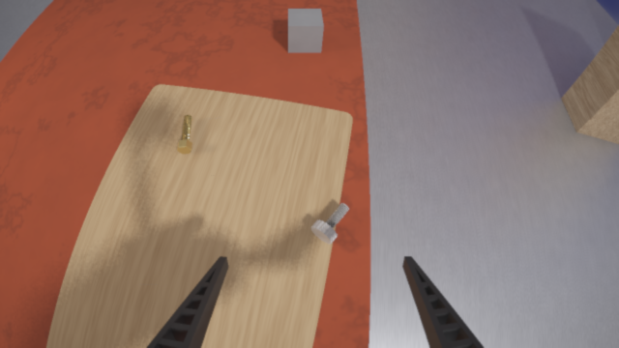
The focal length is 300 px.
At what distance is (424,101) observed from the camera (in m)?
1.14

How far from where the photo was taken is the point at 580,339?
0.68 meters

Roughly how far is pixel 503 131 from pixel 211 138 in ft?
4.08

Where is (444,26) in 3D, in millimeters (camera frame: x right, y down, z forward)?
(754, -824, 1439)

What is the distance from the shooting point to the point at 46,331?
0.557 ft

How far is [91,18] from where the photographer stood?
1.247ft

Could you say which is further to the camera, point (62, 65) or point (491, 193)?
point (491, 193)

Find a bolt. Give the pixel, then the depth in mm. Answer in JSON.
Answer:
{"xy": [327, 227], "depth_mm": 214}

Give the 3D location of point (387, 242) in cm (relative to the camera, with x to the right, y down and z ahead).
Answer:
(23.1, 20.2, 86.2)

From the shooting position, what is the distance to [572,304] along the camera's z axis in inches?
29.57

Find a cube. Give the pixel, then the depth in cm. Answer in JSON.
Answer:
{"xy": [305, 30], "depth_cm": 30.2}

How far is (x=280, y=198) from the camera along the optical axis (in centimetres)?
24.4

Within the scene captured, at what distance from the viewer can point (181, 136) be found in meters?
0.27

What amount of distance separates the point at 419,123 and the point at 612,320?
123.7 centimetres

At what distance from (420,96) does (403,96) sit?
0.07 meters

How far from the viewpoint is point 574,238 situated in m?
0.88

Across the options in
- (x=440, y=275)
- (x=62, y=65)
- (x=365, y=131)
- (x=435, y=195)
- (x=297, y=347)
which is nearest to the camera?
(x=297, y=347)

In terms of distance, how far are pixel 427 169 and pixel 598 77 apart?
1123 millimetres

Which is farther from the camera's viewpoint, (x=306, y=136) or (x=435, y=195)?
(x=435, y=195)
